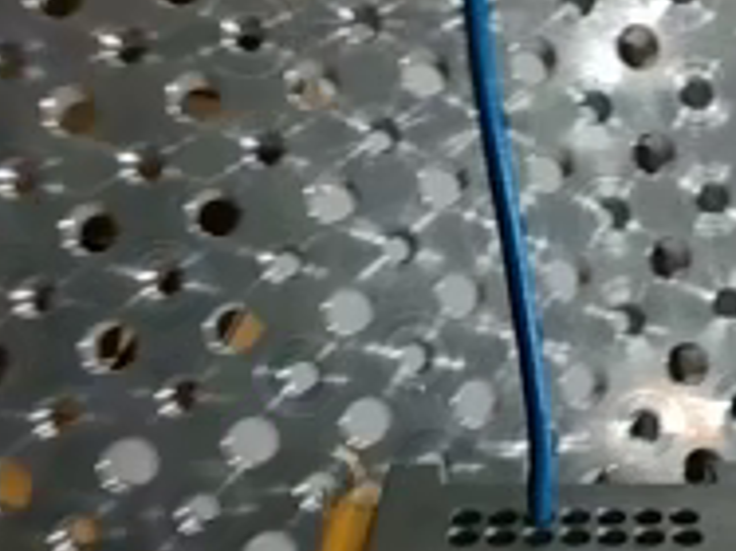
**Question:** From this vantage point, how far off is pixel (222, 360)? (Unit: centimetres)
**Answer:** 21.2 cm

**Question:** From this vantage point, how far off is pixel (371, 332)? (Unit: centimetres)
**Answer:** 21.3 cm

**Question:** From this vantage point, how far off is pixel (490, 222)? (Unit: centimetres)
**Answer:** 21.7 cm

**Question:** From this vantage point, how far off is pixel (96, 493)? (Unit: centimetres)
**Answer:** 20.8 cm

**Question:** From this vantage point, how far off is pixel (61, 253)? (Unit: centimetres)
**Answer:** 21.2 cm

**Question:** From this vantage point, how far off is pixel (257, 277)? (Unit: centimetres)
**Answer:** 21.3 cm

